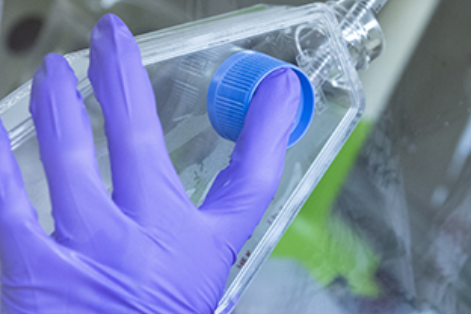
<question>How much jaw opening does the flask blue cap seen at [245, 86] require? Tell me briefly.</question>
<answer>About 3.6 cm, judging by the image.</answer>
